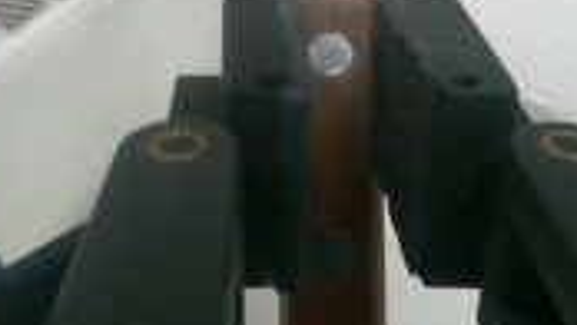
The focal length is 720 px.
Along the camera's viewing axis, the fork at pixel (333, 124) is 10cm out.
The range from the camera to point (452, 51) is 9cm.
Along the camera's viewing axis, point (359, 94) is 10cm out.
In this image, the depth of point (260, 127) is roughly 8cm.
Point (180, 4) appears at a camera distance of 14cm.
Between point (462, 167) and point (339, 217), the distance is 2cm.
